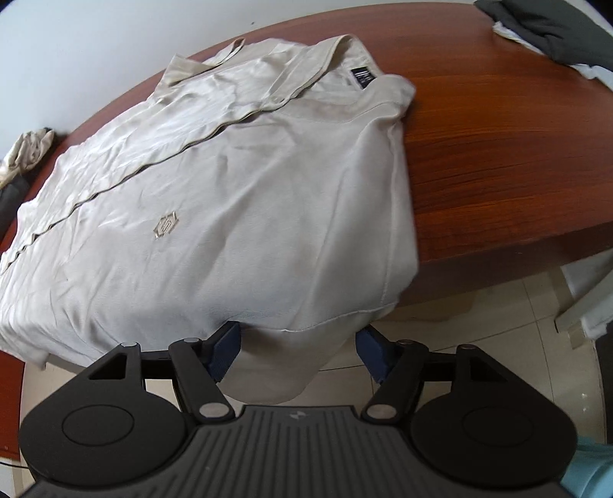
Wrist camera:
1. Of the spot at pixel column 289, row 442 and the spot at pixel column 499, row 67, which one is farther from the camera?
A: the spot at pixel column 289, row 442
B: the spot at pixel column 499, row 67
B: the spot at pixel column 499, row 67
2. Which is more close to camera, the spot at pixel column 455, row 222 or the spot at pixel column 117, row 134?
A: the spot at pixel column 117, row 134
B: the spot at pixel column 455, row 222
B: the spot at pixel column 455, row 222
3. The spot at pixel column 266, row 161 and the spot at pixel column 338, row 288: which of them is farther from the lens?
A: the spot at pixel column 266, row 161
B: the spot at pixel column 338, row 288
A: the spot at pixel column 266, row 161
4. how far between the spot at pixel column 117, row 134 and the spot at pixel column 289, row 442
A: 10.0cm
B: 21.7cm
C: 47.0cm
C: 47.0cm
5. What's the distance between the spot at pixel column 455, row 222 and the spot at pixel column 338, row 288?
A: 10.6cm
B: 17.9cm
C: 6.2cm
C: 6.2cm
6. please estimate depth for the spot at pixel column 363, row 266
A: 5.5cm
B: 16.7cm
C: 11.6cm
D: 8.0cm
C: 11.6cm
